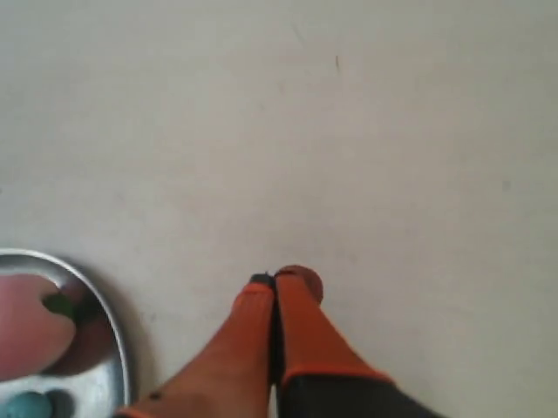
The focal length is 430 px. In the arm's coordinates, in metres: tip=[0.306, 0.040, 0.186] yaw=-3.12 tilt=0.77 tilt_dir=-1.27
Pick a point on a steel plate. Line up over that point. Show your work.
Steel plate: pixel (110, 331)
Spot straight below the gripper: (343, 340)
Gap right in the picture ≈ -0.186 m
Gap up in the picture ≈ 0.006 m
Picture right, in the arm's axes = (cos(yaw), sin(yaw)) = (cos(-3.12), sin(-3.12)) = (-1.000, -0.022)
Picture up, in the arm's axes = (-sin(yaw), cos(yaw)) = (0.022, -1.000)
Move = gap right × picture right + gap up × picture up = -0.186 × (-1.000, -0.022) + 0.006 × (0.022, -1.000) = (0.186, -0.002) m
Target = tip + move = (0.306, 0.040) + (0.186, -0.002) = (0.492, 0.038) m
Distance to move = √(0.186² + (-0.002)²) = 0.186 m
Lined up before moving (within 0.02 m)? 0.186 ≥ 0.02, so no
